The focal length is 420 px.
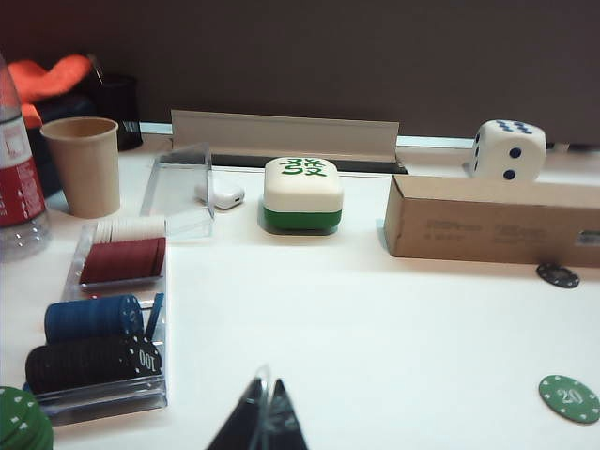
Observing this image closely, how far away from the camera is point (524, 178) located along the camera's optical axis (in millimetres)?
600

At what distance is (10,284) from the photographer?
1.223ft

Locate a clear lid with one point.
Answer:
(179,190)

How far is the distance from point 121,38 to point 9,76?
1.095 ft

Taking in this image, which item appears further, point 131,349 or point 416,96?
point 416,96

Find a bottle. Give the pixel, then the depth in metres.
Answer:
(18, 178), 0.375 metres

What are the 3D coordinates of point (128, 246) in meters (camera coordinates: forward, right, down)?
(0.374, -0.149, 0.019)

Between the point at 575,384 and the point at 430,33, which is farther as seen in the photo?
the point at 430,33

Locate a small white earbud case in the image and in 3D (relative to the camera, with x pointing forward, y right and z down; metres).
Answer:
(223, 195), at (0.506, -0.091, -0.035)

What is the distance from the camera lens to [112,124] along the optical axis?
47.1 cm

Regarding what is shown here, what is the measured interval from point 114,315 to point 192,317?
71 millimetres

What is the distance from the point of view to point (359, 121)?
2.291 feet

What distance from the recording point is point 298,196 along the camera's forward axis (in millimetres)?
443

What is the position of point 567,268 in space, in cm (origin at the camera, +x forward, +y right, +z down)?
(43.6, 27.5, 4.4)

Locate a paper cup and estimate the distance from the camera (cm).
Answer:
(84, 165), 44.7 cm

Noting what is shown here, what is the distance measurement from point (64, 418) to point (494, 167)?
0.574 meters

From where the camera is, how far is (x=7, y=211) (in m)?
0.376

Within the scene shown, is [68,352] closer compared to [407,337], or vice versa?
[68,352]

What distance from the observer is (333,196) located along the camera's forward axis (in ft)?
1.468

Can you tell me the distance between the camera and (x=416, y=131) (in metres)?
0.738

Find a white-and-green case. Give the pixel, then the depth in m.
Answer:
(301,195), 0.443 m

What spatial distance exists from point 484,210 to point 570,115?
0.462 metres
